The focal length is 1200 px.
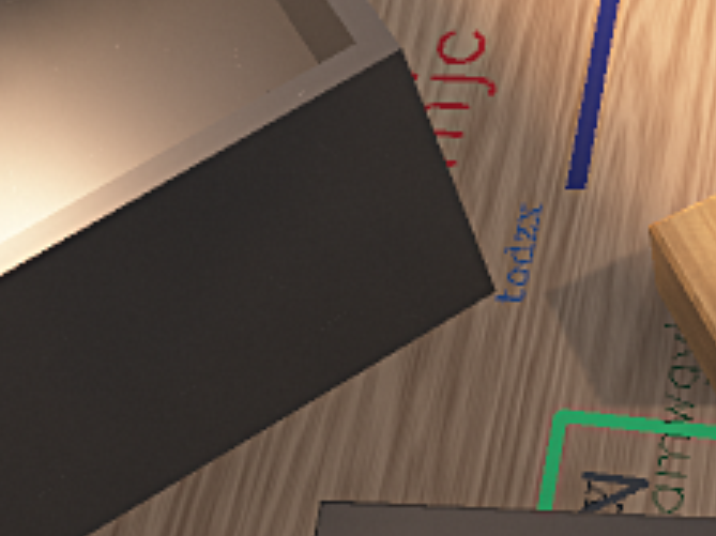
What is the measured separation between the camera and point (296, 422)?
0.257 meters

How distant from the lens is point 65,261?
192mm

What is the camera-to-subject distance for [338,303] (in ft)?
0.769

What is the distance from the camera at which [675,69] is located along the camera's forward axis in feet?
0.895

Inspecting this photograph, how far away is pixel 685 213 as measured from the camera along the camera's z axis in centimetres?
22.2

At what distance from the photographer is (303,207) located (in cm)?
20.8

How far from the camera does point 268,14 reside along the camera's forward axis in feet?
1.019

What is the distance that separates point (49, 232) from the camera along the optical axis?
0.190m

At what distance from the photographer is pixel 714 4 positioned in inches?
10.97
